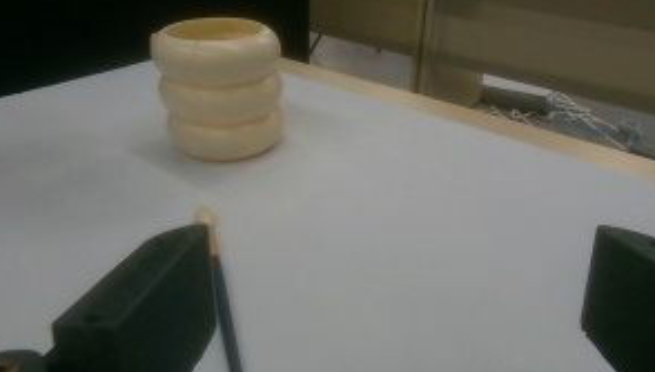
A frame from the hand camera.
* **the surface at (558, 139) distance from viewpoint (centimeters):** 50.1
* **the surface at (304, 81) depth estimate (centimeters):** 59.6
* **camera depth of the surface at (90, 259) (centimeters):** 30.5
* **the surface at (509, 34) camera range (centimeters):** 161.3
